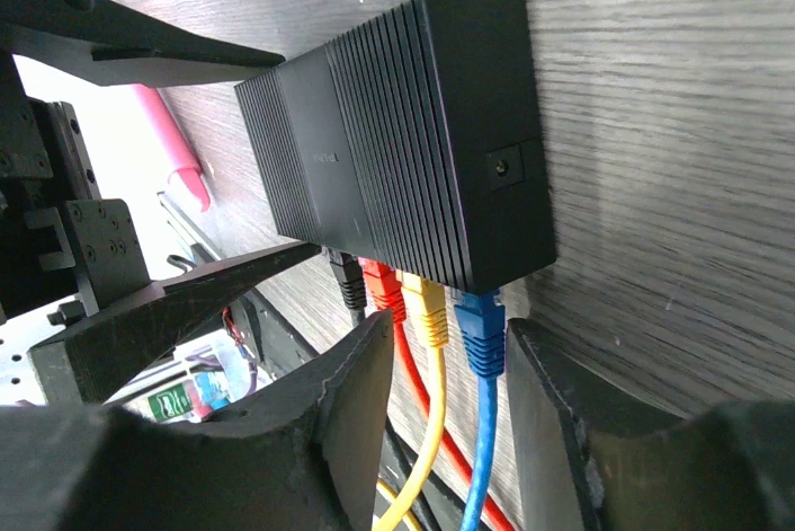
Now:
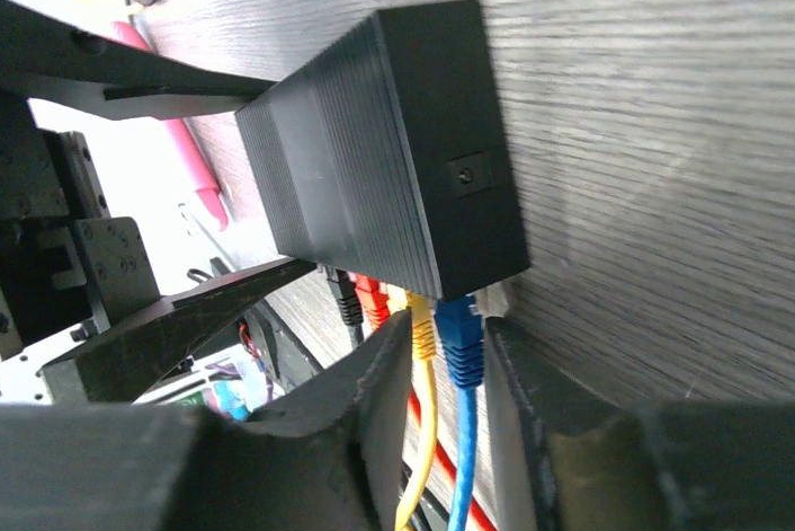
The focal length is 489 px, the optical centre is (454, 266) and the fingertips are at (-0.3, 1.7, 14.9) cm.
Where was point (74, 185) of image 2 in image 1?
[62, 156]
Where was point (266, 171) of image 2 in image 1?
[270, 150]
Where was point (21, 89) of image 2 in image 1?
[5, 43]
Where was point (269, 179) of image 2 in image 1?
[273, 158]
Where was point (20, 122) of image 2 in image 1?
[4, 76]
